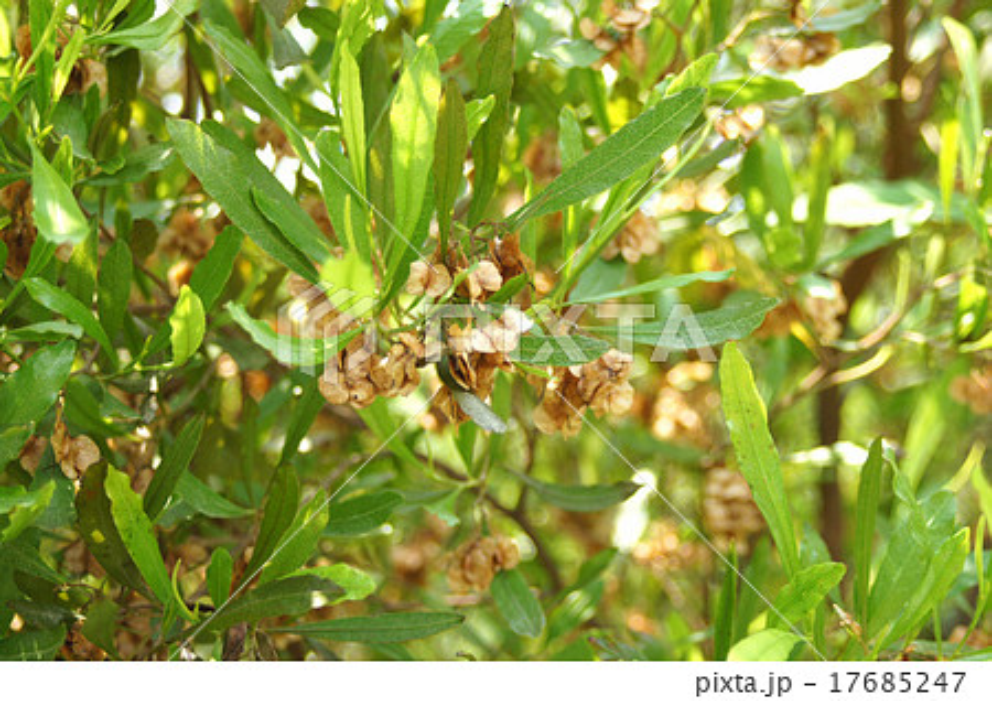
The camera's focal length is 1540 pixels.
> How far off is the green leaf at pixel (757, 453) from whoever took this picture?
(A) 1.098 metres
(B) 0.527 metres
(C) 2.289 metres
B
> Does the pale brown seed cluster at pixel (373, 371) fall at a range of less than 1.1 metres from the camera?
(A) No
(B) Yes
B
